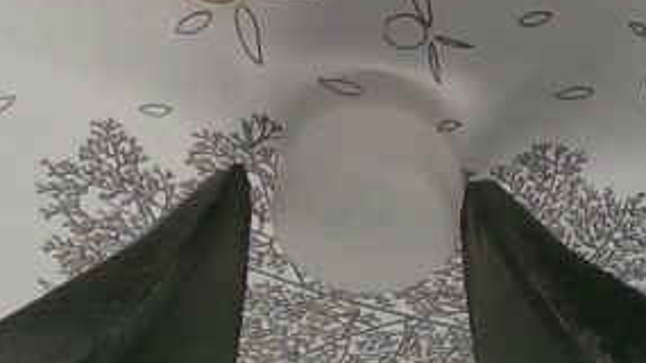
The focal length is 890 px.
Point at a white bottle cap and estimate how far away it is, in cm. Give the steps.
Position in the image: (366, 200)
Edge pixels: (358, 294), (374, 104)
Span in the image = sqrt((374 - 358)**2 + (294 - 104)**2) = 191 px
True span ~ 3.1 cm
Depth = focal length * true span / span in the image = 890 * 3.1 / 191 = 14.4 cm
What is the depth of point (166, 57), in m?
0.149
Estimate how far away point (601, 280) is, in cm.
9.8
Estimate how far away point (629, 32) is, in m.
0.138
